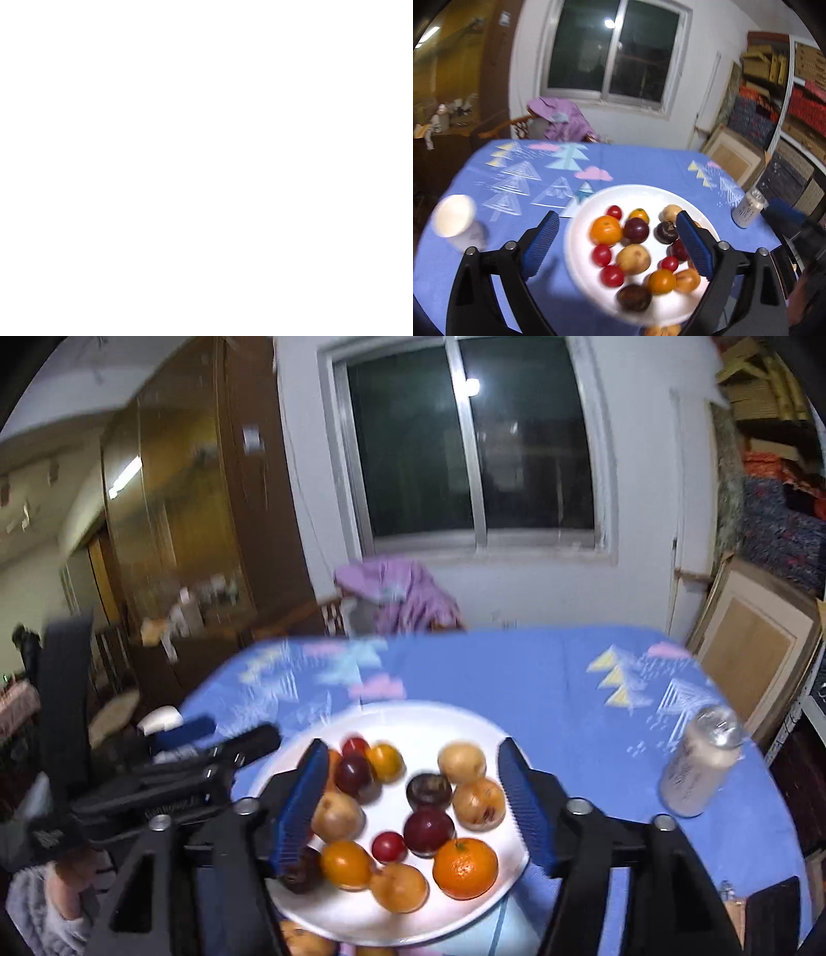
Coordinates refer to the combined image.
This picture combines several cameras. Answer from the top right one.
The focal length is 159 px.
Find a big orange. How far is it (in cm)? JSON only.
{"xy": [606, 230], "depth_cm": 20.2}
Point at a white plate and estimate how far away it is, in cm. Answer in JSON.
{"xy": [640, 192], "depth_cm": 30.7}
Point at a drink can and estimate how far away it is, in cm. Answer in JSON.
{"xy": [747, 211], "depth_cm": 27.4}
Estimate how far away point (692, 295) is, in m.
0.15
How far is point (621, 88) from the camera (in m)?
1.23
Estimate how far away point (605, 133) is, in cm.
131.5
